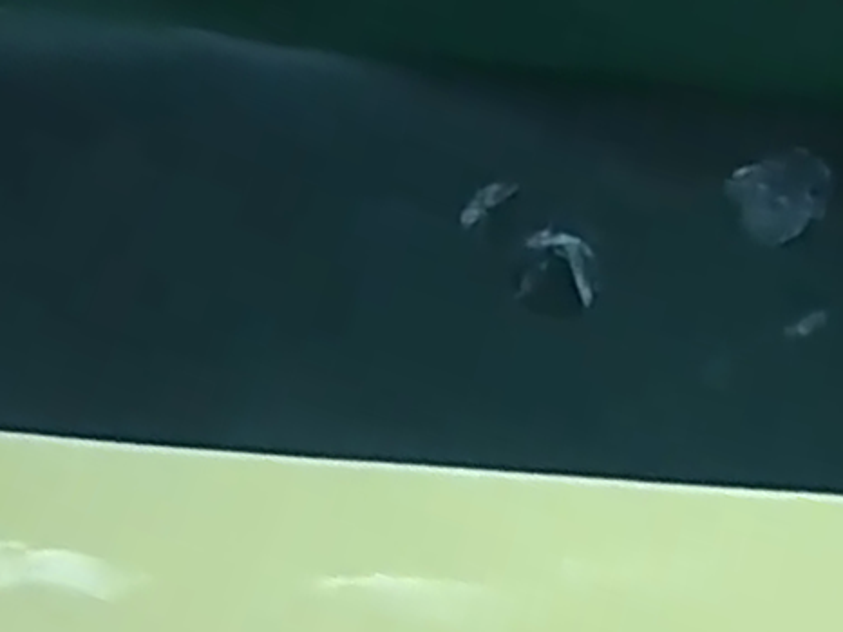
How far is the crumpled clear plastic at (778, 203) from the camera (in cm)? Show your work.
Endpoints: (736, 218), (831, 172)
Actual size ≈ 3.0 cm
Size in pixels = √((831 − 736)² + (218 − 172)²) = 106 px
Focal length ≈ 1290 px
Depth = focal length × actual size / size in pixels = 1290 × 3.0 / 106 = 36.5 cm
